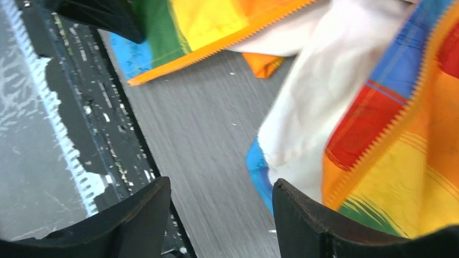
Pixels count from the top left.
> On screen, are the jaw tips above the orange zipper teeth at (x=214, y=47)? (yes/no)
No
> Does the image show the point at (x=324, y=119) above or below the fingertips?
Above
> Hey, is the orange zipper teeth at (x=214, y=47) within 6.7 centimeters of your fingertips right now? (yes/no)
No
